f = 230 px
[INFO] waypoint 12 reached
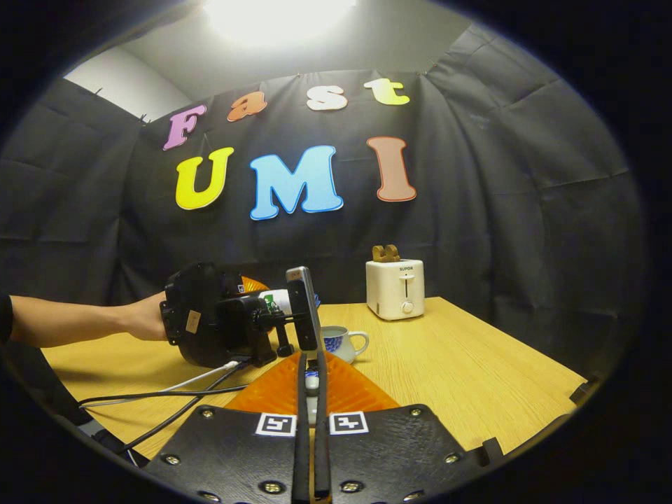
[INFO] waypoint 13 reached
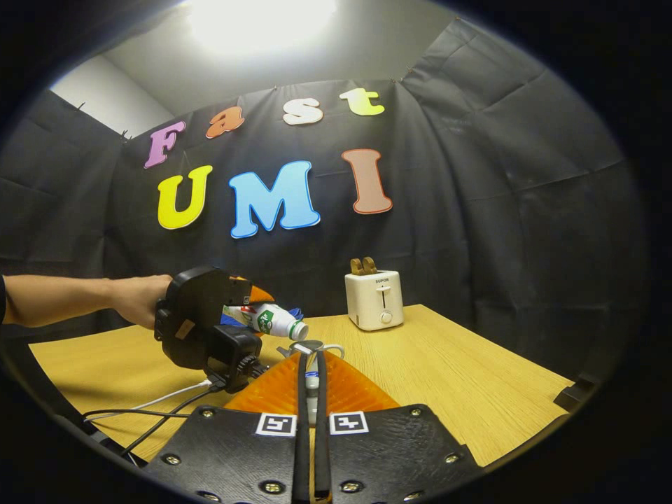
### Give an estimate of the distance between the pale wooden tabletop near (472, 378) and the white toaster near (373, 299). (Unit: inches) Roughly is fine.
14 in

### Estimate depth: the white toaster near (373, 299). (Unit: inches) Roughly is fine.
21 in

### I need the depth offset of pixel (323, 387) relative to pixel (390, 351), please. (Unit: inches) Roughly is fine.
-12 in

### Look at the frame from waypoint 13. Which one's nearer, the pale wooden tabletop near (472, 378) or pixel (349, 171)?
the pale wooden tabletop near (472, 378)

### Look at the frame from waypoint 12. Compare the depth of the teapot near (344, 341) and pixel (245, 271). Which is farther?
pixel (245, 271)

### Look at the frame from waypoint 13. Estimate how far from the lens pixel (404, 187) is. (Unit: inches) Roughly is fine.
33 in

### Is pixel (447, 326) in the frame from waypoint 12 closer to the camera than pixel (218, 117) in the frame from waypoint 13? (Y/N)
Y

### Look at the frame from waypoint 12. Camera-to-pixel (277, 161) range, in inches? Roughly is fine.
32 in

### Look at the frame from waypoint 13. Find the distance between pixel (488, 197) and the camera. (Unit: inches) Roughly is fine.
25 in

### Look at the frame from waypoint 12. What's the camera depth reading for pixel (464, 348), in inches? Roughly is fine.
12 in

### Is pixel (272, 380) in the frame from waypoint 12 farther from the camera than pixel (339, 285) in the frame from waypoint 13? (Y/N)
N

